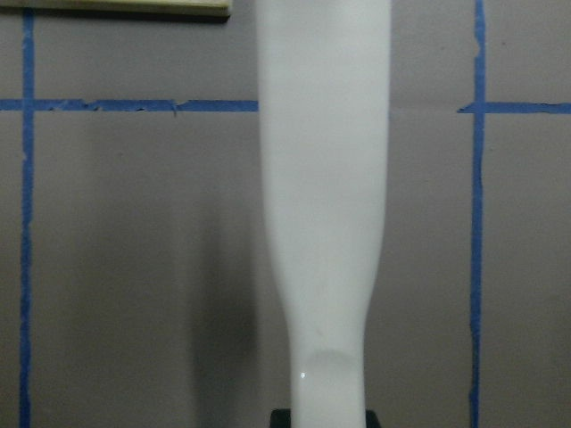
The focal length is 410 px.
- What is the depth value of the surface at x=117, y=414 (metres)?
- 0.363 m
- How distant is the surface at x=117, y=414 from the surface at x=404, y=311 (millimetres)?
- 270 mm
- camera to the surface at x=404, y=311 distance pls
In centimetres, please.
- 36.9 cm
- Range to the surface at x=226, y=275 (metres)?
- 0.365 m
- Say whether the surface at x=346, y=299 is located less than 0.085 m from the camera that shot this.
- No
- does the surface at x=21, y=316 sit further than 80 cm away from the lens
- No
